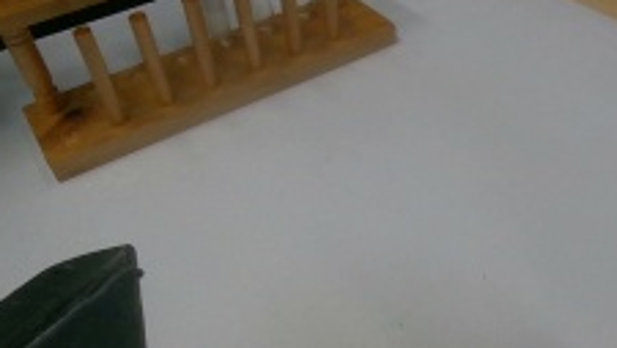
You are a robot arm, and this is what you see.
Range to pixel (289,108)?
Around 38.8 centimeters.

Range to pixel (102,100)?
Around 36.4 centimeters.

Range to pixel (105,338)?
Around 7.8 centimeters.

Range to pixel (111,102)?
Around 36.5 centimeters.

